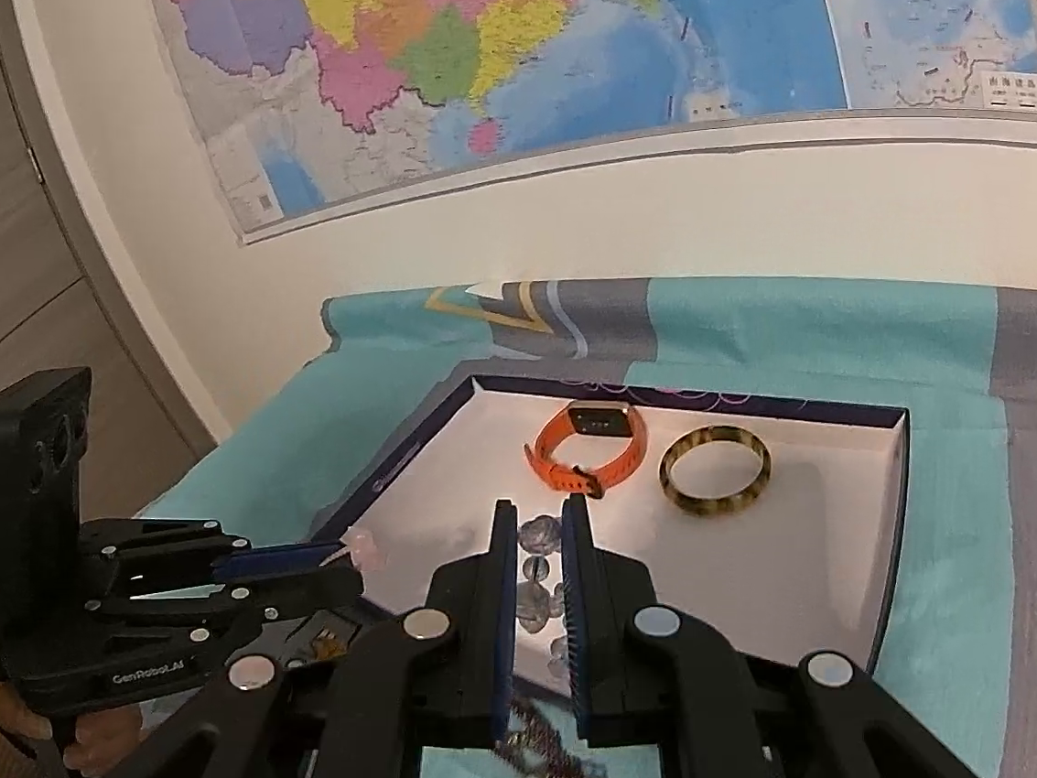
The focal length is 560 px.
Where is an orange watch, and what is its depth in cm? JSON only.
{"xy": [610, 420], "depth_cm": 34.2}
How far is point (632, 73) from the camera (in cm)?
33.2
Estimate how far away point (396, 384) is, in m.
0.52
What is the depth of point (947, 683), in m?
0.15
